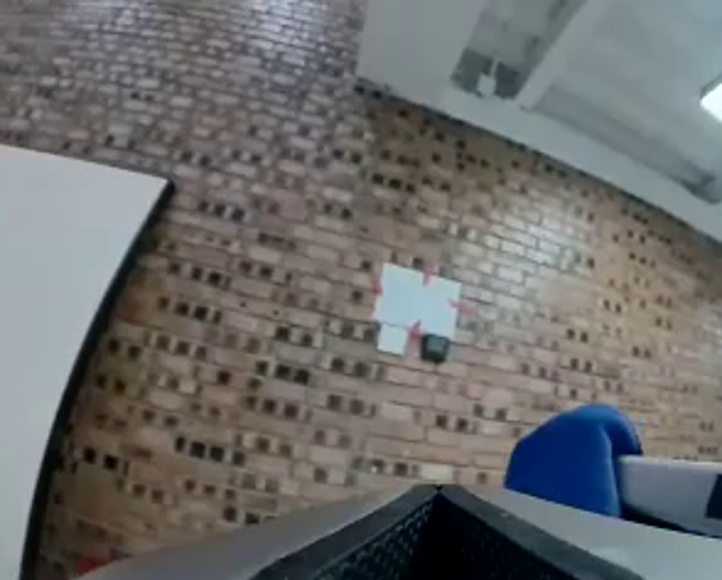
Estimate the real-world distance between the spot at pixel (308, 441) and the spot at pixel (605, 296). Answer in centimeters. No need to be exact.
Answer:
It comes to 138 centimeters.
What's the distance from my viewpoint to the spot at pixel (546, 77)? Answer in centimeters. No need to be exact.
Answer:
Close to 148 centimeters.
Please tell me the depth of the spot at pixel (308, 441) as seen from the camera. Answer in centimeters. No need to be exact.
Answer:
Depth: 117 centimeters.
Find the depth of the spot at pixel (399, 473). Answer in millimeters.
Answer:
I'd estimate 1166 millimeters.
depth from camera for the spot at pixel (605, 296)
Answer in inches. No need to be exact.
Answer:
The camera is 57 inches from the spot at pixel (605, 296).
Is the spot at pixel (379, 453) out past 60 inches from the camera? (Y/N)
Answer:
N.
